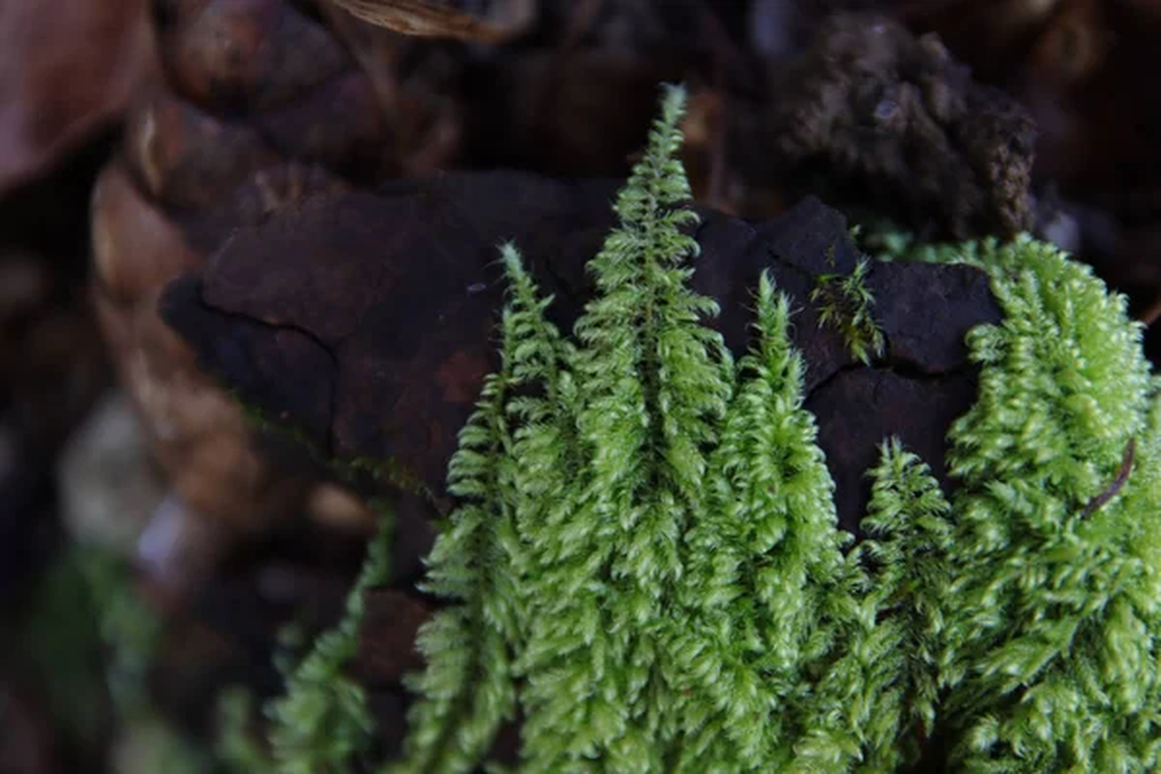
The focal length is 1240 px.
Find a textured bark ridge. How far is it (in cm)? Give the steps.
Location: (434, 306)
Edge pixels: (161, 300), (997, 318)
Span in the image = sqrt((997 - 161)^2 + (318 - 300)^2) = 836 px
True span ≈ 6.6 cm
Distance from the camera = focal length * true span / span in the image = 1240 * 6.6 / 836 = 9.8 cm
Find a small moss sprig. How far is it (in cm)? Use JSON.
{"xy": [850, 310], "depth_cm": 9.3}
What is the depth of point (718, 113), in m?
0.121
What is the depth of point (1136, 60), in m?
0.123
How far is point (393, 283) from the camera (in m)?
0.097
